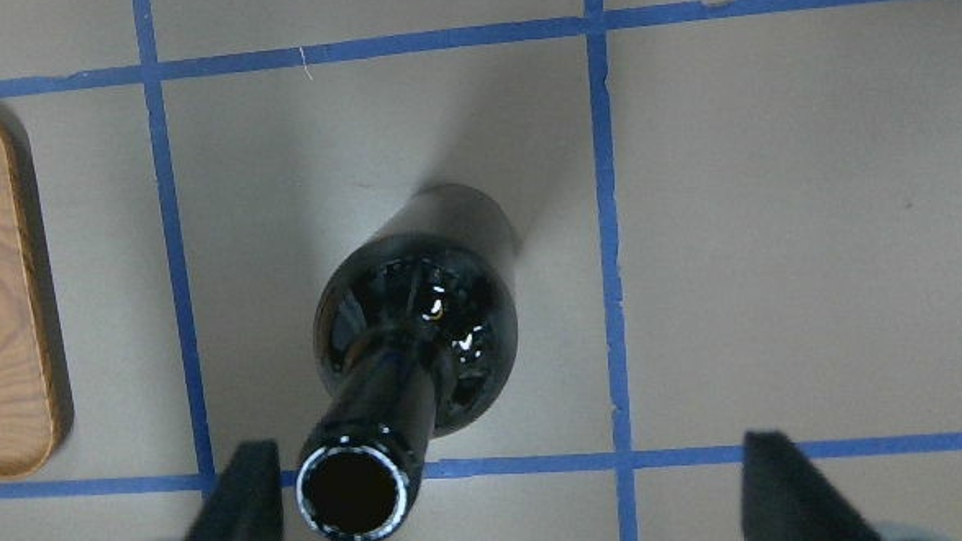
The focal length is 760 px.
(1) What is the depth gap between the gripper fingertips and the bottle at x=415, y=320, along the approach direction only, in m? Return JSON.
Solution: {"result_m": 0.084}
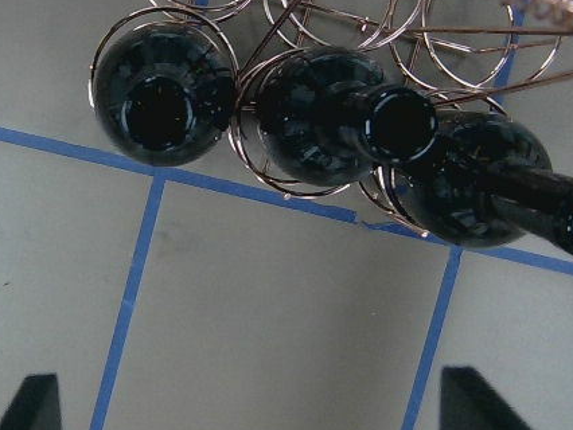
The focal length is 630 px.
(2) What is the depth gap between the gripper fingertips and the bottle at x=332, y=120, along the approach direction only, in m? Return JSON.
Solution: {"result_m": 0.123}
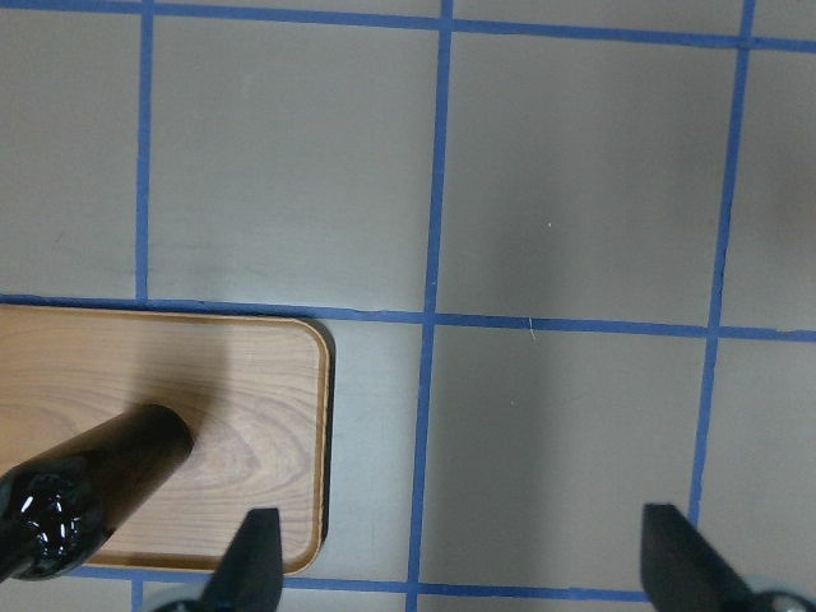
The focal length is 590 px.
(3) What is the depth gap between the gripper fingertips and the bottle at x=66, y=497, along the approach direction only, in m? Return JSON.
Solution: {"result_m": 0.151}
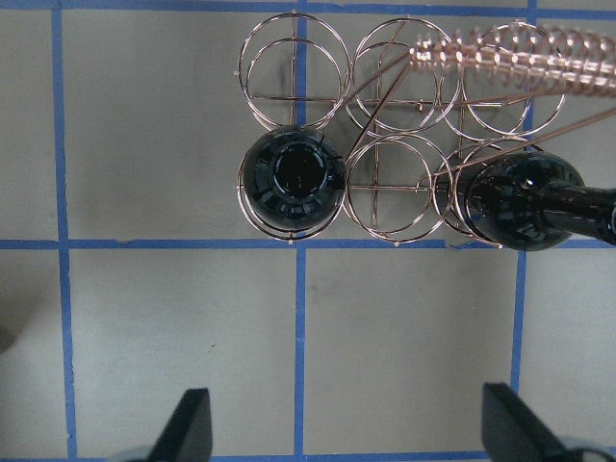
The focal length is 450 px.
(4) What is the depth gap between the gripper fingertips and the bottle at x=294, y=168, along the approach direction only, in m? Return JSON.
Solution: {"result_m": 0.137}
